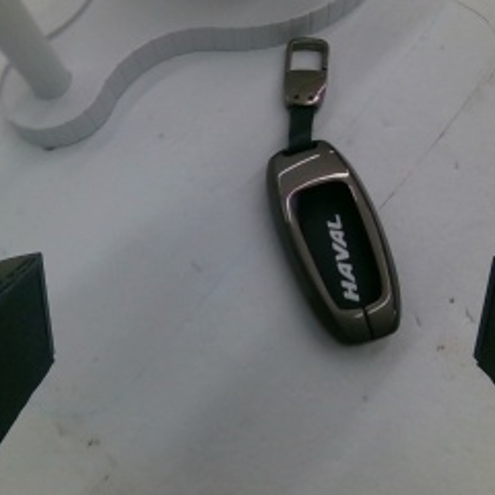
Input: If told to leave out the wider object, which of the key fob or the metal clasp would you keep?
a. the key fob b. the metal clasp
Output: b
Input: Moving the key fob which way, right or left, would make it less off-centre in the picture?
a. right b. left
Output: b
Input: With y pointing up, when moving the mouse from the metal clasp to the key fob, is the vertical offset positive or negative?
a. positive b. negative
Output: b
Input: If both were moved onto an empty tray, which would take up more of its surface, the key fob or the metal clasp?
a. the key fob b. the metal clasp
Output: a
